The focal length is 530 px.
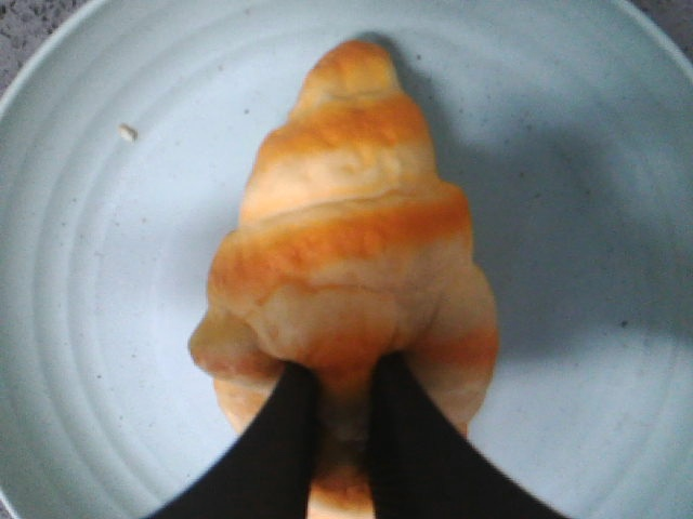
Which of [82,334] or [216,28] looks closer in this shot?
[216,28]

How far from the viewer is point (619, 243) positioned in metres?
0.142

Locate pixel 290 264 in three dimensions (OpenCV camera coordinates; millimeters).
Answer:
(-11, 4, 112)

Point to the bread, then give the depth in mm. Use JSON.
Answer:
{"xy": [347, 248], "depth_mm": 110}

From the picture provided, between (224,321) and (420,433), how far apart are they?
0.057 m

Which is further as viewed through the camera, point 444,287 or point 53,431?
point 53,431

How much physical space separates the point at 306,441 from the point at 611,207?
101mm

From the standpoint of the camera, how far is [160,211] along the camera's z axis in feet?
0.488

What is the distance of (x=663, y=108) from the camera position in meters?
0.120

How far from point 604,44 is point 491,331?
68 millimetres

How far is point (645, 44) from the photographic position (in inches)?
4.45

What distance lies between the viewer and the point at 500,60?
132 millimetres

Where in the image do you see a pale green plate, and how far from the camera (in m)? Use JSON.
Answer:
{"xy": [87, 270], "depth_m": 0.152}

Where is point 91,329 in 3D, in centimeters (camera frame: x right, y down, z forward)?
(-7.3, 2.4, 15.6)

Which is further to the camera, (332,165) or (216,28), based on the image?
(216,28)

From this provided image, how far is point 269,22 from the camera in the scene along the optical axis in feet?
0.437

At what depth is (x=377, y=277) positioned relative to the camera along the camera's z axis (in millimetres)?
110

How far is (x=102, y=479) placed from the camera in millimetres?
160

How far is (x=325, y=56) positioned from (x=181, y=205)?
2.28 inches
